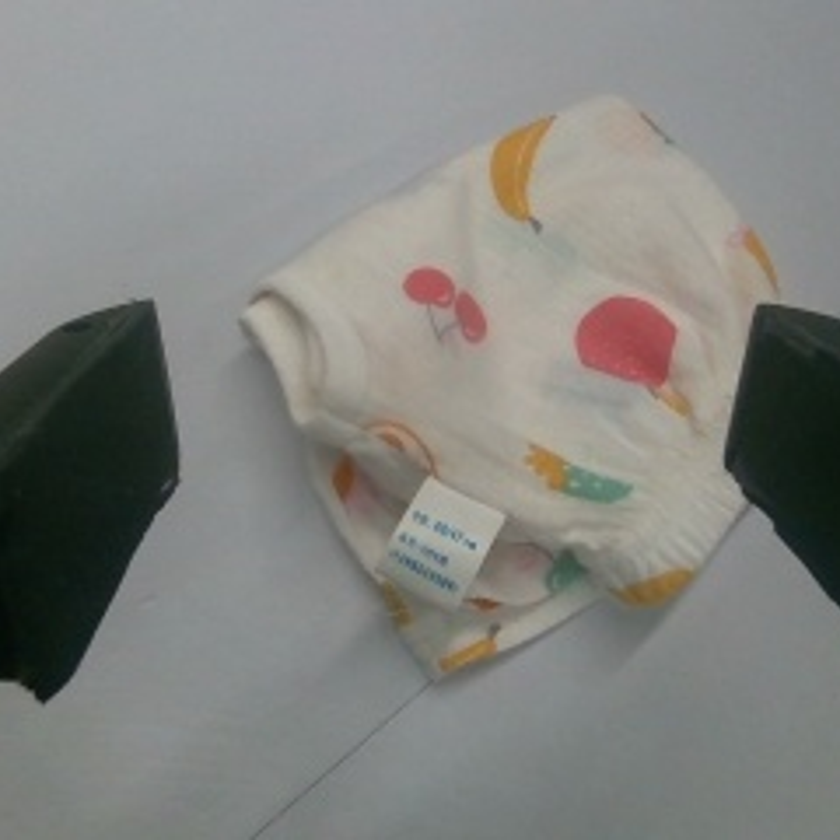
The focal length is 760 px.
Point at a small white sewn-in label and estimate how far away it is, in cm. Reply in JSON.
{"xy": [446, 530], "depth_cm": 16.9}
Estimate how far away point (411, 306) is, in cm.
20.6
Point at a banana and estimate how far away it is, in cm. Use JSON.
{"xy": [516, 148], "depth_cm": 23.8}
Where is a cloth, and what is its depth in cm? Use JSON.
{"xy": [498, 334], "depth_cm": 22.3}
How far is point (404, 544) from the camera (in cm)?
16.8
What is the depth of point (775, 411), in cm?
9.6
